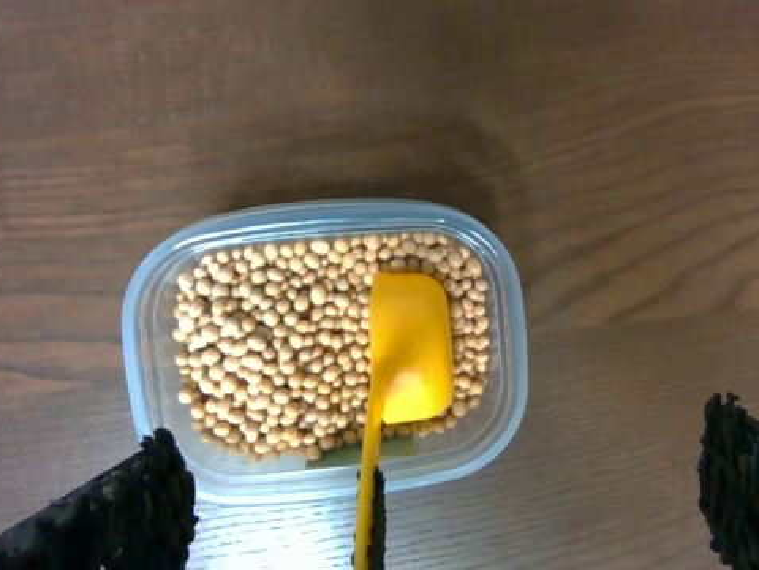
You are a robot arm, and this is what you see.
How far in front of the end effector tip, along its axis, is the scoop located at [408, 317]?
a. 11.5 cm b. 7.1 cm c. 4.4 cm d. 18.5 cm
a. 11.5 cm
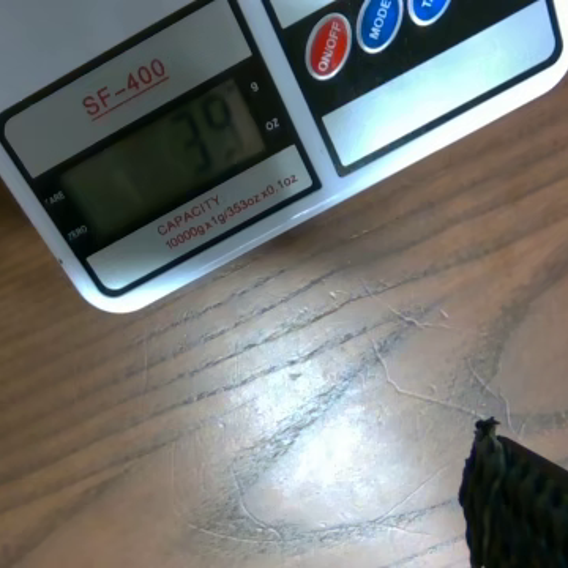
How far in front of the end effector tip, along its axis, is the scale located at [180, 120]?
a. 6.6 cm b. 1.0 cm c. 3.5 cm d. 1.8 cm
a. 6.6 cm
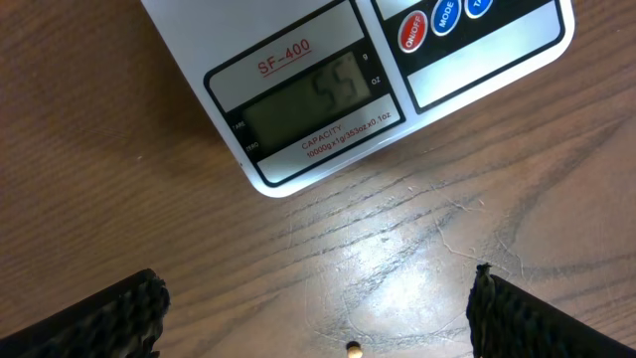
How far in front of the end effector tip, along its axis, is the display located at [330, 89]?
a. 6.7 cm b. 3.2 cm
a. 6.7 cm
